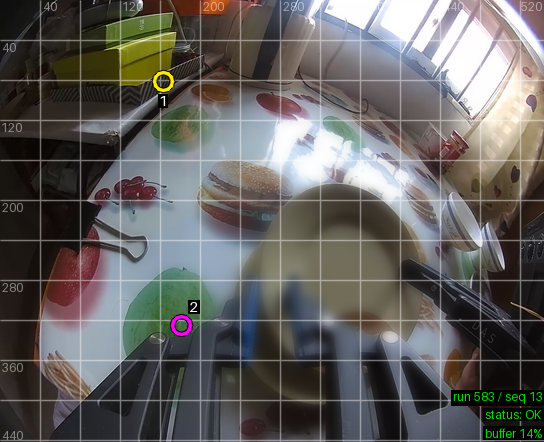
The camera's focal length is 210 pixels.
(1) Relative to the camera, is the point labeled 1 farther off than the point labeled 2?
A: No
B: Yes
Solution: B
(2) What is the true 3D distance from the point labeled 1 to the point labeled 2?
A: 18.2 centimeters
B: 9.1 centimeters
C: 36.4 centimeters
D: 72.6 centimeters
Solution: C
